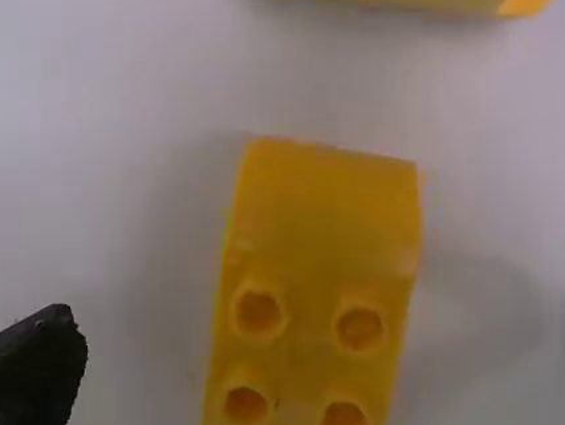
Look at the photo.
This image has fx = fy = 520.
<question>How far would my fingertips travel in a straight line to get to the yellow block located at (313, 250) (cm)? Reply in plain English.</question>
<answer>The gap between the jaw tips and the yellow block located at (313, 250) is about 2.2 centimetres.</answer>
